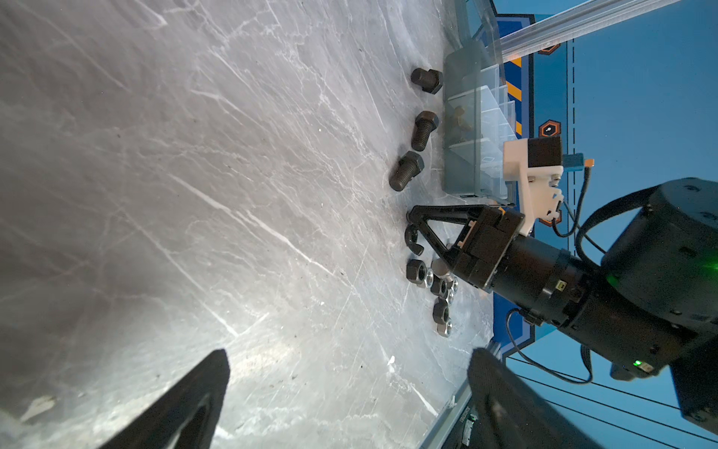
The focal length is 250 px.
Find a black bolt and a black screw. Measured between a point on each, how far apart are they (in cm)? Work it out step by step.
Black bolt: pixel (410, 169), depth ≈ 26.0 cm
Black screw: pixel (427, 78), depth ≈ 29.6 cm
Gap in the image plane ≈ 11.1 cm
Depth gap = 29.6 - 26.0 = 3.6 cm
Total distance = √(gap in the image plane² + depth gap²) = √(11.1² + 3.6²) = 11.7 cm
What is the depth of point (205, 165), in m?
0.13
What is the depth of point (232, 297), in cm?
14.1
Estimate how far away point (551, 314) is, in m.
0.20
